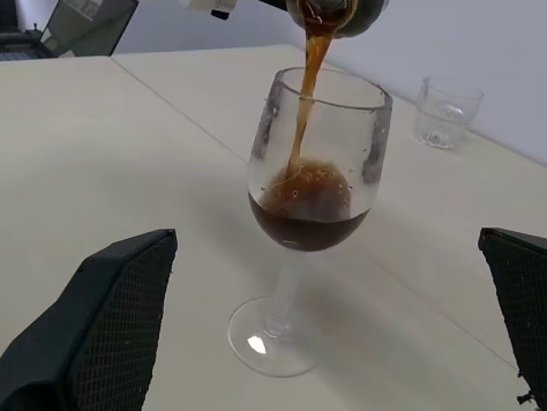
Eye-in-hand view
<question>Okay, how far behind the drink @ 307,200 does pixel 121,214 sit (centimeters)? Round it.</question>
<answer>17 cm</answer>
<question>How far back from the lens is pixel 381,348 (centimeters)? Round it.</question>
<answer>32 cm</answer>
<question>Estimate depth: pixel 127,277. In centimeters, please. Round it.</question>
<answer>8 cm</answer>
<question>What's the spatial distance between pixel 143,196 and the drink @ 307,200 (centimeters)? Round it.</question>
<answer>24 cm</answer>
<question>which one closer to camera, pixel 455,219 or pixel 328,309?</question>
<answer>Pixel 328,309</answer>
<question>please estimate depth for pixel 143,196
In centimeters, please. Round it.</question>
<answer>42 cm</answer>
